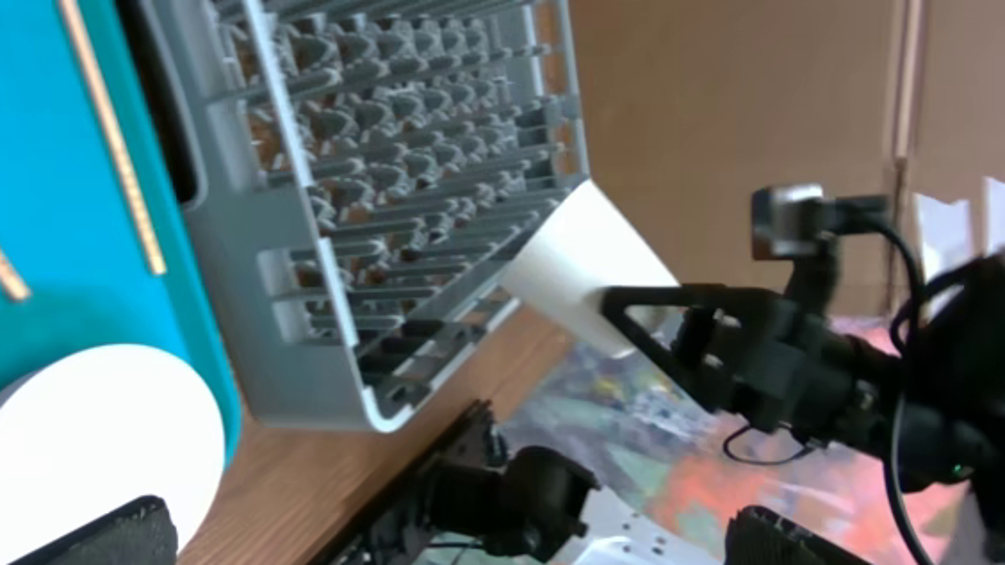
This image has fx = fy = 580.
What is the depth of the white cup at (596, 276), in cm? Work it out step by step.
Physical size ~ 6.5 cm
Opposite edges: (558, 322), (636, 231)
Apparent size = sqrt((636 - 558)**2 + (322 - 231)**2) = 120 px
Depth = focal length * physical size / apparent size = 580 * 6.5 / 120 = 31.4 cm
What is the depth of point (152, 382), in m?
0.31
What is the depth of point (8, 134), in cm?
27.4
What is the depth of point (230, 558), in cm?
38.4
